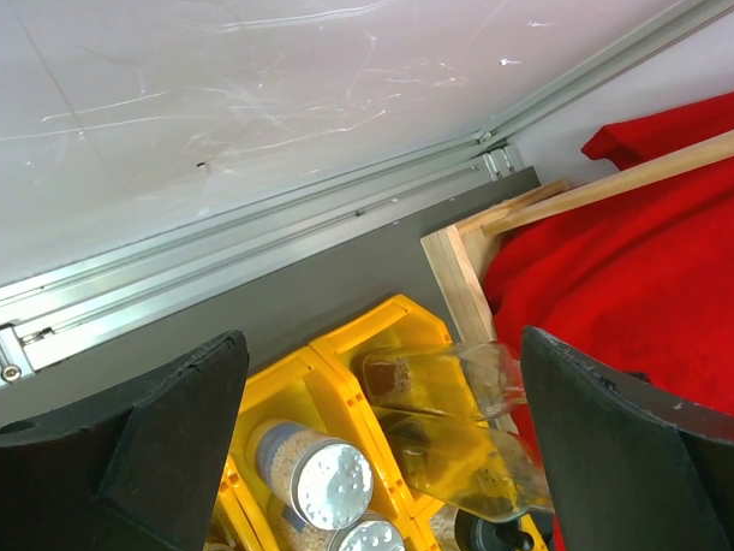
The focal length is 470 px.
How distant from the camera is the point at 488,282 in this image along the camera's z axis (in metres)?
0.569

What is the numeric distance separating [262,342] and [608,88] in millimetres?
497

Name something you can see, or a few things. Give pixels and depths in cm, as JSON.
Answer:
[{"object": "canisters", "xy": [328, 481], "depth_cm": 31.7}]

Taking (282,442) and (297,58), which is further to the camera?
(282,442)

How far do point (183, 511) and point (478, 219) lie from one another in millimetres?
494

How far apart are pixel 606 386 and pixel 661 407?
0.038 feet

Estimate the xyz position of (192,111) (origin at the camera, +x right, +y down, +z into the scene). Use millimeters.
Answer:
(-96, -90, 259)

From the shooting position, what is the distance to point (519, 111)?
25.27 inches

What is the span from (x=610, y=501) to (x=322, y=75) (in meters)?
0.266

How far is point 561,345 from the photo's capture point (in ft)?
0.393

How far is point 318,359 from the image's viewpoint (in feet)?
1.440

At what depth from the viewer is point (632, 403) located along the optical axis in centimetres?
8.3

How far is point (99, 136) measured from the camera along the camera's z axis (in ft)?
0.797

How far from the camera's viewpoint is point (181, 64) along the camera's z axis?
21.0 centimetres

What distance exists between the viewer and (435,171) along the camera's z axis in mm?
630

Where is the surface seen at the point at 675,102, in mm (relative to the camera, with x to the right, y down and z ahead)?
(339, -189, 502)

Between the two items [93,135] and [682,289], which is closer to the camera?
[93,135]
